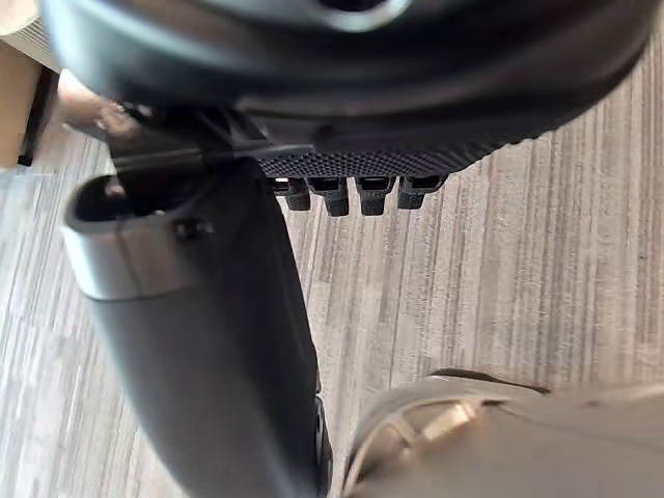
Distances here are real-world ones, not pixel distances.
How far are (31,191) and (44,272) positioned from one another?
31.6cm

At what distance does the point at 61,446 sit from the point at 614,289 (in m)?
1.393

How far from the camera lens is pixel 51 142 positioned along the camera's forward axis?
1.077 meters

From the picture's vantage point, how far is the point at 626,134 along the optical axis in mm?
550

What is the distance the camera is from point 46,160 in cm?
107.4

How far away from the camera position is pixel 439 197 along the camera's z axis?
63.8 cm

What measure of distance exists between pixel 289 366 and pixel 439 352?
593mm

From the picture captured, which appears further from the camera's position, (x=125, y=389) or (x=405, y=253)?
(x=405, y=253)

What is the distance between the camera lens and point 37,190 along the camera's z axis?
3.504ft

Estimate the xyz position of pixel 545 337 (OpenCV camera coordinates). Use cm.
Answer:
(35.6, 14.6, 54.2)

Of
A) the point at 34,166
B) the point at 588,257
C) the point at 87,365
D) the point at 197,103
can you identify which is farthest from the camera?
the point at 34,166

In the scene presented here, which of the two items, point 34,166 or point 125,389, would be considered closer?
point 125,389

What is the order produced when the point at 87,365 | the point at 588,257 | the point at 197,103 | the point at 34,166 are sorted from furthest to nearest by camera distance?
the point at 34,166, the point at 87,365, the point at 588,257, the point at 197,103

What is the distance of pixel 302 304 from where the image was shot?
7.6 cm

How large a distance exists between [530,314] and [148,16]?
2.122 ft

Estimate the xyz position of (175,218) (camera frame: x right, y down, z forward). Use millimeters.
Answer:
(-22, -5, 41)

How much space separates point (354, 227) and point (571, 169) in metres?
0.418

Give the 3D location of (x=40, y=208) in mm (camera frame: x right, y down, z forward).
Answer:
(-1018, -155, 1050)

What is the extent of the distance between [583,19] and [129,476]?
3.651ft

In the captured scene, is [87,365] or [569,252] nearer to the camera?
[569,252]

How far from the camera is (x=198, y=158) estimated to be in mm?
46

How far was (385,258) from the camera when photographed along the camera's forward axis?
65.7 cm

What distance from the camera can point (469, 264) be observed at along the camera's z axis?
1.972 feet
